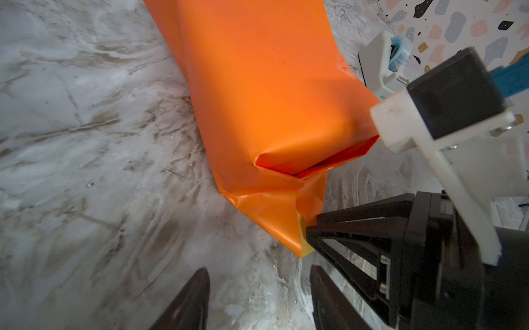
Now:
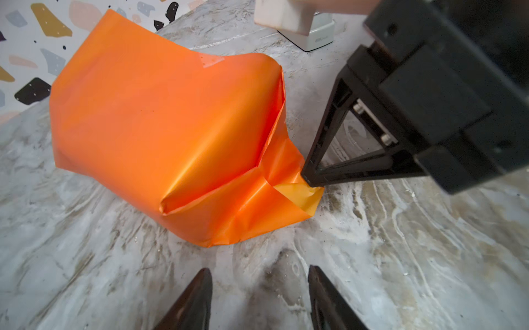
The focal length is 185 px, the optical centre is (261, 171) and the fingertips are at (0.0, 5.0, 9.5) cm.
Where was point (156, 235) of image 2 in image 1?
[193, 149]
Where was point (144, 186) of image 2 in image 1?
[251, 126]
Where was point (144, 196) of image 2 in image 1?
[247, 135]
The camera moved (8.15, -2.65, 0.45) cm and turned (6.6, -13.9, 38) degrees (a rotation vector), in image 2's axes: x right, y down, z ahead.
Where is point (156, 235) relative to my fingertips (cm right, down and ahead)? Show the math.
In image 1: (193, 149)
Lens distortion: small
Corrected for the turn = (193, 149) rotated by (-6.6, 13.9, -38) degrees = (245, 200)
Shift in x = 245 - 156 = 89 px
Pixels from centre = 245 - 261 = -16 px
Depth = (focal length · move right - pixels from centre · move ahead) / shift = (185 · 8.15 - (-16) · 0.45) / 89 = (1507.75 - (-7.2)) / 89 = 1514.95 / 89 = 17.0 cm
Right of the camera ≈ -9.6 cm
Down from the camera ≈ 5.5 cm
Offset = (right, down, depth) - fingertips = (-9.6, 5.5, 17.0) - (0.0, 5.0, 9.5) = (-9.6, 0.5, 7.5) cm
Would the fingertips close on that exact spot? no
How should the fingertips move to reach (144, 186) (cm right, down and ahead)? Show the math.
In image 1: (251, 126)
Lens distortion: small
Corrected for the turn = (251, 126) rotated by (-6.6, 13.9, -38) degrees = (274, 148)
Shift in x = 274 - 144 = 130 px
Pixels from centre = 274 - 261 = 13 px
Depth = (focal length · move right - pixels from centre · move ahead) / shift = (185 · 8.15 - 13 · 0.45) / 130 = (1507.75 - 5.85) / 130 = 1501.9 / 130 = 11.6 cm
Right of the camera = (x - centre x) · depth / focal length = (144 - 261) · 11.6 / 185 = -7.3 cm
Down from the camera = (y - centre y) · depth / focal length = (186 - 171) · 11.6 / 185 = 0.9 cm
Offset = (right, down, depth) - fingertips = (-7.3, 0.9, 11.6) - (0.0, 5.0, 9.5) = (-7.3, -4.1, 2.1) cm
Would the fingertips close on that exact spot? no
